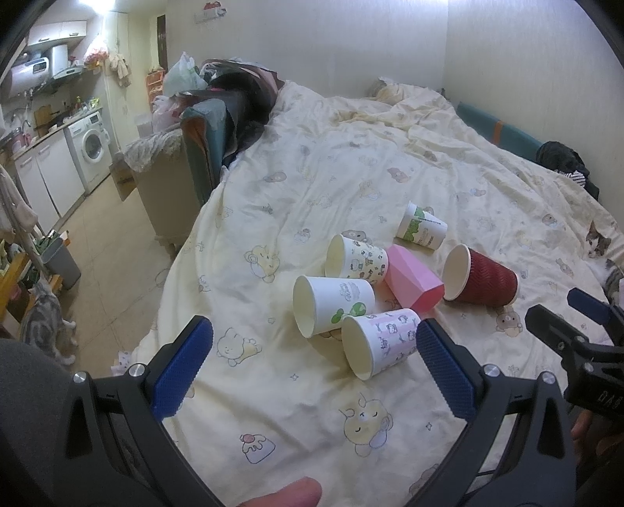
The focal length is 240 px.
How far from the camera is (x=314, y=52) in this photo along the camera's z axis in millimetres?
1186

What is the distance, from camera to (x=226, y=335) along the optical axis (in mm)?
242

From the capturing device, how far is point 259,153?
59.5 cm

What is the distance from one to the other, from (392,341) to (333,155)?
0.57 meters

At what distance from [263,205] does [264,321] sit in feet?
0.73

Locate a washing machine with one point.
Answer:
[92, 150]

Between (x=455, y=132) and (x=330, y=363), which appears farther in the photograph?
(x=455, y=132)

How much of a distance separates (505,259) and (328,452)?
18.29 inches

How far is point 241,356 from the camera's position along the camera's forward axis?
0.23m

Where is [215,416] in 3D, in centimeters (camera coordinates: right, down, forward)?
(-8.8, 14.9, 16.5)

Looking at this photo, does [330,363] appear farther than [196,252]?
No

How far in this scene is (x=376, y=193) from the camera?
529 mm

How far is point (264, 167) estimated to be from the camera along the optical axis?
0.53m

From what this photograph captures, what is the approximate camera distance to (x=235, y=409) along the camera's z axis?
17.3cm

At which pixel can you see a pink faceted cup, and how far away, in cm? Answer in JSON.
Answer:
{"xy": [413, 279], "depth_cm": 28.3}

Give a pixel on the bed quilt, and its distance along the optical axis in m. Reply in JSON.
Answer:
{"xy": [312, 187], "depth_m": 0.521}

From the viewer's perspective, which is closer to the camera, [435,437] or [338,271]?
[435,437]

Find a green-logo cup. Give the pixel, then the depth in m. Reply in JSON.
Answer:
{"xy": [421, 226], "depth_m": 0.378}

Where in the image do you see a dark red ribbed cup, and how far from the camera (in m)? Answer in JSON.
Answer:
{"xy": [482, 279], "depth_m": 0.280}

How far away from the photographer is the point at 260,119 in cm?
103.5

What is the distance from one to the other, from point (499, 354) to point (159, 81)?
13.470 feet

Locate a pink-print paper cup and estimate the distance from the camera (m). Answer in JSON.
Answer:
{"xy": [380, 341], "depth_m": 0.206}

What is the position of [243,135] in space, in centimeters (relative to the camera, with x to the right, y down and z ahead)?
(-25.3, -41.4, 77.3)
